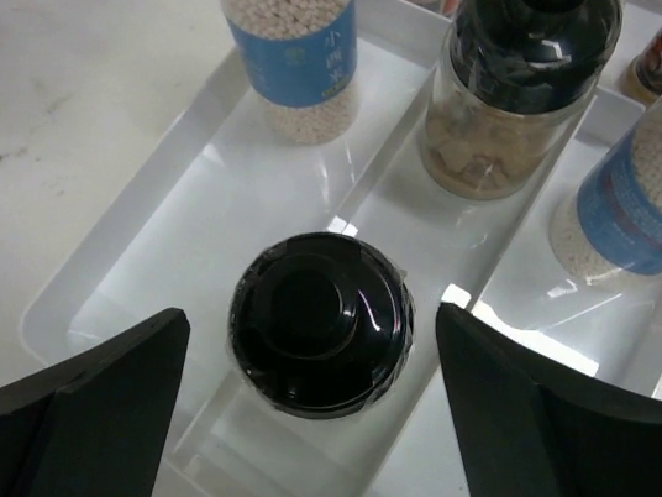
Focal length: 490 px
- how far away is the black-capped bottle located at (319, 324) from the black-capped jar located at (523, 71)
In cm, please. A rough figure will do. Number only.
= 12
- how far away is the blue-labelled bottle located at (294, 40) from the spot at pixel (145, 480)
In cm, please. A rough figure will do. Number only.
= 17
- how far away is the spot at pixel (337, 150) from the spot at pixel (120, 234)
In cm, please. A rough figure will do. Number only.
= 13
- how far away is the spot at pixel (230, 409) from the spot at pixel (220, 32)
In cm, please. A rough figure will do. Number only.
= 24
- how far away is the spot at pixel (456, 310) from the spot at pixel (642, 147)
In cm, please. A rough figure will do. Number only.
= 10
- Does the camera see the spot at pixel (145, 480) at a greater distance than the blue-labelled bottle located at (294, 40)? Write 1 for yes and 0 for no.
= 0
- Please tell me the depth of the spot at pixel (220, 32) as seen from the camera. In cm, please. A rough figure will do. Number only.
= 32
